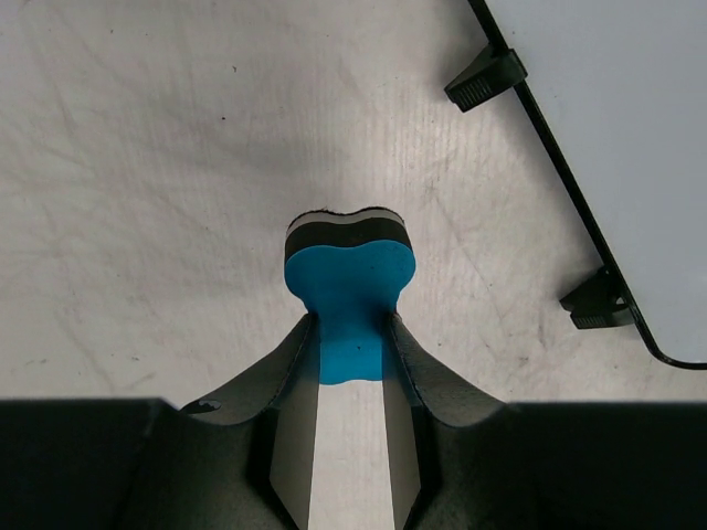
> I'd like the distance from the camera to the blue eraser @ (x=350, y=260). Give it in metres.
0.127 metres
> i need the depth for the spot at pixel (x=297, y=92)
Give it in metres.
0.204 metres
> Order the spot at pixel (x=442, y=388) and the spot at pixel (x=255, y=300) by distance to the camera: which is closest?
the spot at pixel (x=442, y=388)
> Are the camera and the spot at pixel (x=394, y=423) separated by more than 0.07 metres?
yep
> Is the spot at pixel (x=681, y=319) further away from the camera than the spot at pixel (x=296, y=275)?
yep
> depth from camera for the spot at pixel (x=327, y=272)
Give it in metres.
0.129 metres
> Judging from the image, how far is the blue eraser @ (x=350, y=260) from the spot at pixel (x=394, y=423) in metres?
0.048 metres
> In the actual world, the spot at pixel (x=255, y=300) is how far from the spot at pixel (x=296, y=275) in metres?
0.125 metres
